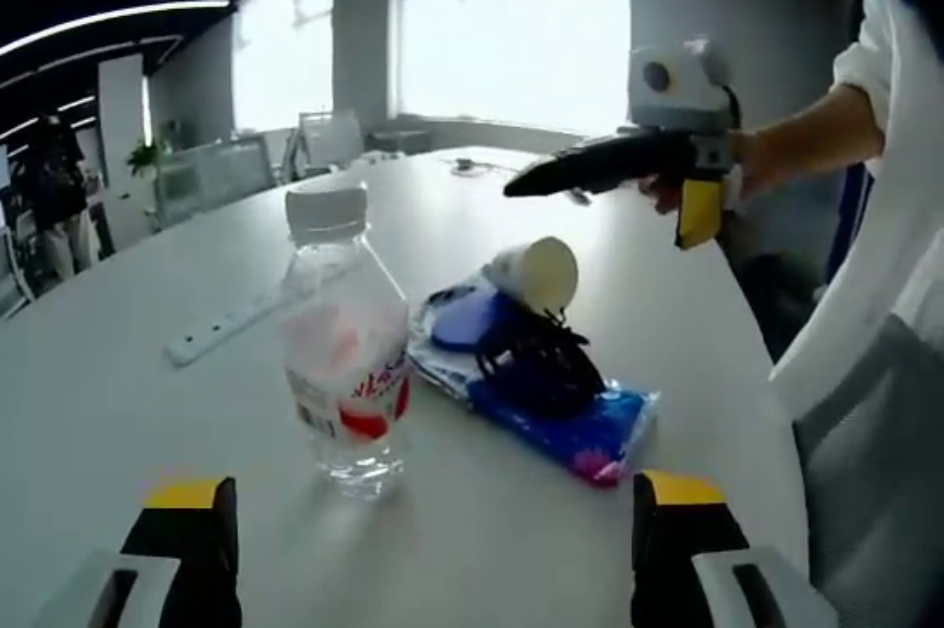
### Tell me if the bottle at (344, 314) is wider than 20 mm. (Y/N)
Y.

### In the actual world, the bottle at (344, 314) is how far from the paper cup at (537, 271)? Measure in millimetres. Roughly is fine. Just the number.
223

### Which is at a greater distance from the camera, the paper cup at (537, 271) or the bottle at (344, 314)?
paper cup

